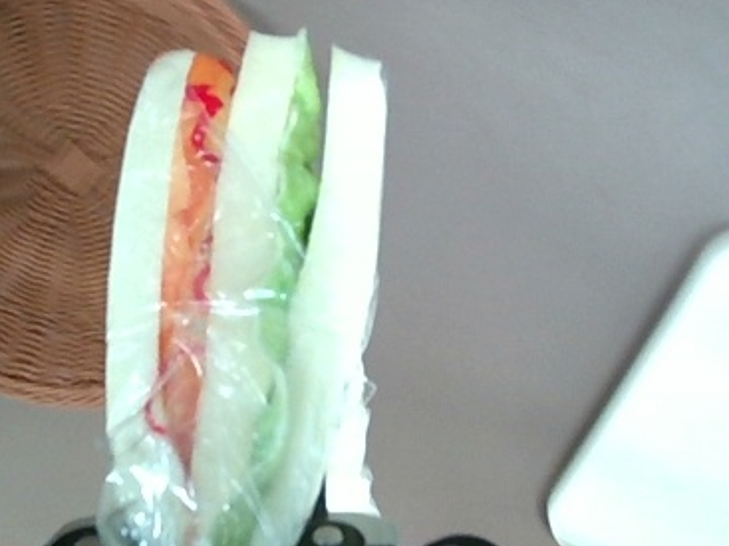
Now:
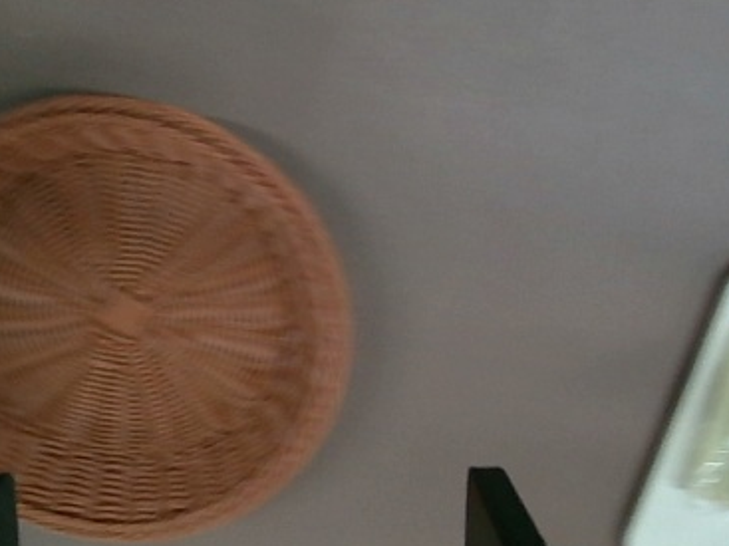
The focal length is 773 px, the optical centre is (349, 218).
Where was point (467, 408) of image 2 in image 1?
[412, 335]
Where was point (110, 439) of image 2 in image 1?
[39, 299]
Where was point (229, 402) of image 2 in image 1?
hidden
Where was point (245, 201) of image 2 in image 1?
hidden
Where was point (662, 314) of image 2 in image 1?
[629, 275]
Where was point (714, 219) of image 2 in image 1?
[702, 184]
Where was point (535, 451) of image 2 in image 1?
[473, 393]
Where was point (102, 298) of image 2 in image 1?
[54, 149]
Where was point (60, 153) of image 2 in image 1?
out of view
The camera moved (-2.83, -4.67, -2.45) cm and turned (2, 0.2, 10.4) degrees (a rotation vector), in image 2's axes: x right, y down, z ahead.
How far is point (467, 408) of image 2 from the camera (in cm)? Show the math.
In image 1: (412, 335)
Lens distortion: small
Without the rotation = (412, 335) rotated by (-2, -0.2, -10.4) degrees = (432, 349)
Disparity in y = 349 - 408 = -59 px
Pixels from centre = 349 - 218 = 131 px
Depth = (focal length × move down - pixels from centre × move ahead) / disparity = (773 × (-4.67) - 131 × (-2.45)) / (-59) = (-3609.91 - (-320.95)) / (-59) = -3288.96 / (-59) = 55.7 cm
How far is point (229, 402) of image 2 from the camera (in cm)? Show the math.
In image 1: hidden, so can't triangulate
Depth by eye ≈ 53.9 cm
